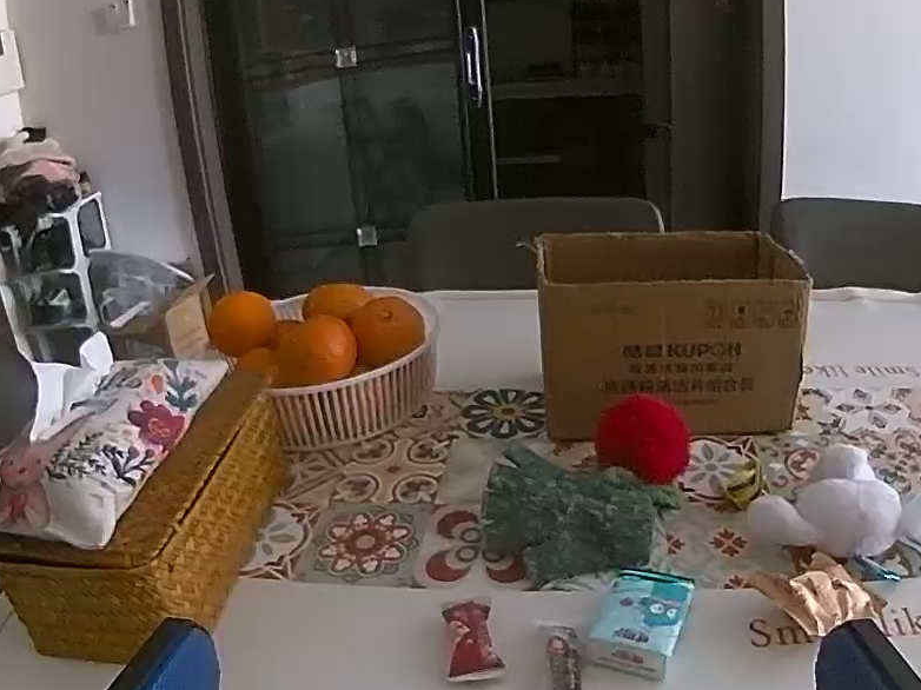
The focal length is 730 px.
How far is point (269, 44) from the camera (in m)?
1.675
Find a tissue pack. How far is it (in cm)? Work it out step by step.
Location: (641, 621)
Edges: (598, 610), (681, 632)
Apparent span = sqrt((681 - 598)**2 + (632 - 610)**2) = 86 px
Actual span ~ 5.3 cm
Depth = focal length * actual span / apparent span = 730 * 5.3 / 86 = 45.0 cm
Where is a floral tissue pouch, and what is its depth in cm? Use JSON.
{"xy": [91, 462], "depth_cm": 40.9}
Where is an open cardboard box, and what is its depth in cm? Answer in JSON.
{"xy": [674, 338], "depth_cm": 59.5}
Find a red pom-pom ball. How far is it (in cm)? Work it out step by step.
Location: (644, 435)
Edges: (599, 419), (689, 455)
Apparent span = sqrt((689 - 599)**2 + (455 - 419)**2) = 97 px
Actual span ~ 7.7 cm
Depth = focal length * actual span / apparent span = 730 * 7.7 / 97 = 57.9 cm
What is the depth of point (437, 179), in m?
1.842
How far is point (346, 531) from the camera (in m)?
0.563
